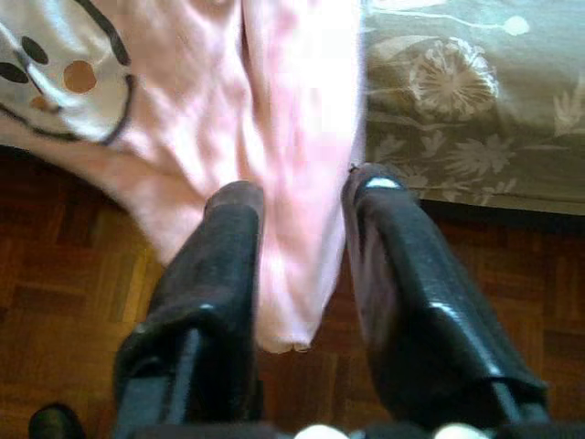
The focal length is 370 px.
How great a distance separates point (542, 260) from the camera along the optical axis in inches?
33.24

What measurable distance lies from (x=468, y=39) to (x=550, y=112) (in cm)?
12.5

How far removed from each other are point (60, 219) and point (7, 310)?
19.3 cm

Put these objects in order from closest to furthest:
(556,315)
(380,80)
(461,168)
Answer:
1. (380,80)
2. (461,168)
3. (556,315)

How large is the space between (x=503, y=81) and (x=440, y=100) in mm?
65

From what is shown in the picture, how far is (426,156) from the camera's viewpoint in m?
0.449

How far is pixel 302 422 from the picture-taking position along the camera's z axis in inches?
27.60

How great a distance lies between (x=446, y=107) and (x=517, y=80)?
74 millimetres

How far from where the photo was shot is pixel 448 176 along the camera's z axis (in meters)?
0.478

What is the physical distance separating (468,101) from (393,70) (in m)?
0.090

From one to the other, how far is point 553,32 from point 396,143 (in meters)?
0.187

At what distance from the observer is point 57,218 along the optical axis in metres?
0.739

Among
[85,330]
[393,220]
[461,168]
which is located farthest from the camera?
[85,330]

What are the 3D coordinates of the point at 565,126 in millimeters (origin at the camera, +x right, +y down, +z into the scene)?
(305, -98, 395)

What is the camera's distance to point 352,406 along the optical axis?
713 millimetres

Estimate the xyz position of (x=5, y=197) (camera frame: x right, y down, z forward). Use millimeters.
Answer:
(-591, -39, 755)

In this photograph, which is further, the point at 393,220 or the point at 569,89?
the point at 569,89

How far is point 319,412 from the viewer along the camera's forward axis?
70.7 cm

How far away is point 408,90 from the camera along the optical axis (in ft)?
1.222

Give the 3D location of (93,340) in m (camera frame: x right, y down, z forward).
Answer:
(-0.373, 0.239, 0.690)

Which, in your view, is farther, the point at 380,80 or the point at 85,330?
the point at 85,330

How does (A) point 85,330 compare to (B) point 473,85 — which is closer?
(B) point 473,85

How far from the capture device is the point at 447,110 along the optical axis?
0.388 m
